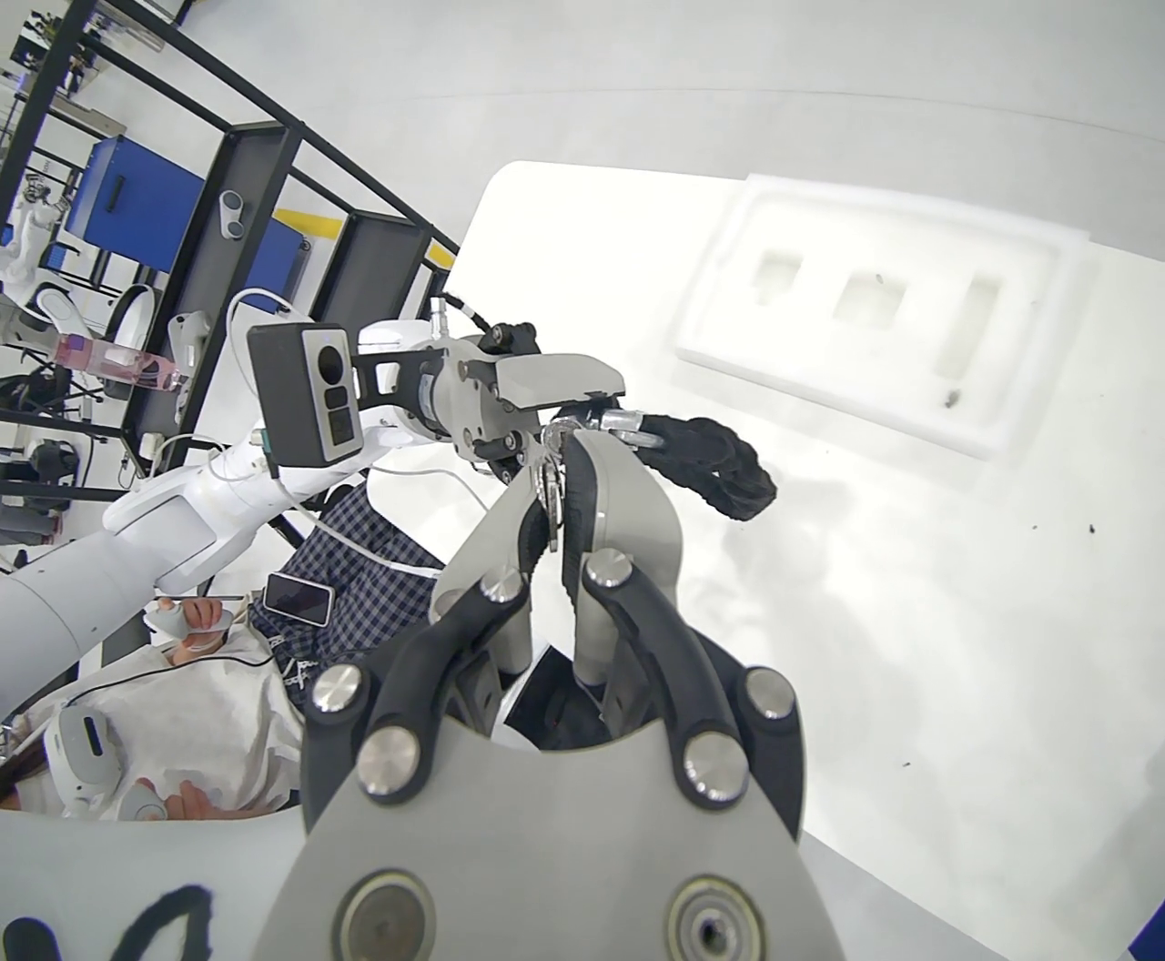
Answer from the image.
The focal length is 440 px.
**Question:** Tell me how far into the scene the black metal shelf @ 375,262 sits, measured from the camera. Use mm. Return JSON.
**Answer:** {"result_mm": 1122}

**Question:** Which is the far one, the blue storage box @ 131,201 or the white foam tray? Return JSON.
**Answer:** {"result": "blue storage box"}

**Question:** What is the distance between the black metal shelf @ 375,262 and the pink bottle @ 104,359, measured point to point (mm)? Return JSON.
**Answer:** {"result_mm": 614}

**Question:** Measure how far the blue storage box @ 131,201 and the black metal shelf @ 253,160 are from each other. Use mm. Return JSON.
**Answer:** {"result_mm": 1098}

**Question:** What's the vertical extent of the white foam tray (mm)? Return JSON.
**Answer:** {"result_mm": 38}

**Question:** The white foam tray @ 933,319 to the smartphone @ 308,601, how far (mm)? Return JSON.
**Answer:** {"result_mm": 1002}

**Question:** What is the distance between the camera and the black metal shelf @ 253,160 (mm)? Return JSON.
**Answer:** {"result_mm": 828}

